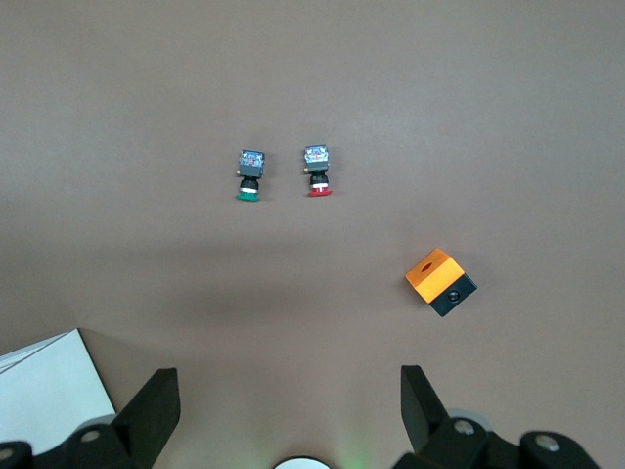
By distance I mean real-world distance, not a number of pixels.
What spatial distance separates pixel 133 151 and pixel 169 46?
0.178m

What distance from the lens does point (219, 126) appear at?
24.34 inches

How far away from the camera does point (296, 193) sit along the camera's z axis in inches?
24.81

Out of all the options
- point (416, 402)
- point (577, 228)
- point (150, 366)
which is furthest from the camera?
point (150, 366)

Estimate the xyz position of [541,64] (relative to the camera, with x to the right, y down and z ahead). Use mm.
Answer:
(358, -266, 584)

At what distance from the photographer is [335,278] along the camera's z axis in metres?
0.649

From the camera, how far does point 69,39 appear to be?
60.5 cm

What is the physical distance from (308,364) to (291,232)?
0.787ft

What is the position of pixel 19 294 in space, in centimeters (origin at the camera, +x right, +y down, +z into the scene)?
(-52.5, 10.7, 67.3)

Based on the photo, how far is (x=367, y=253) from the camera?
0.640 meters

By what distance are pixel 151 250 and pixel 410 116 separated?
1.603 ft

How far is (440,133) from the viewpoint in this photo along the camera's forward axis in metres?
0.607

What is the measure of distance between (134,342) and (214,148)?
1.235ft

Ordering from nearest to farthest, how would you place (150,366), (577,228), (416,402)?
(416,402), (577,228), (150,366)

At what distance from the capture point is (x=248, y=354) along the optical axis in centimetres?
67.7

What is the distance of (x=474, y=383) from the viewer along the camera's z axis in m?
0.669

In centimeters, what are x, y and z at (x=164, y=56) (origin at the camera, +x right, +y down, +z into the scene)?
(-23.6, -28.5, 60.4)

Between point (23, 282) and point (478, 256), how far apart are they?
0.796 meters

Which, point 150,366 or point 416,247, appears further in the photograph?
point 150,366

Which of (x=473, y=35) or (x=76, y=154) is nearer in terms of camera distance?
(x=473, y=35)

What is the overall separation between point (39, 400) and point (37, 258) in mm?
244

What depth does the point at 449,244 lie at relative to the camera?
0.633 m
